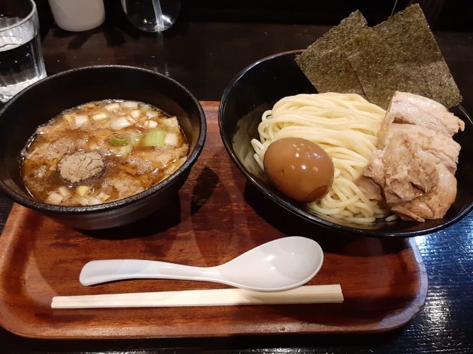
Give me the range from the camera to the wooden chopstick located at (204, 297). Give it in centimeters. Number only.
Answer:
35.3
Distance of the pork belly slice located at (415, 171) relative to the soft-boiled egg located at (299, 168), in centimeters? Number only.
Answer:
8.7
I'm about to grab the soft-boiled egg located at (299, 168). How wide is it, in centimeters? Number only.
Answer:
4.5
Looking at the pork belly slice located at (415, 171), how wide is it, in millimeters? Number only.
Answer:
64
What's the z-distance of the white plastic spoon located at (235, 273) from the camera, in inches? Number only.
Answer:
14.3
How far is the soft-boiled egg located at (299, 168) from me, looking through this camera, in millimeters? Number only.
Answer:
380
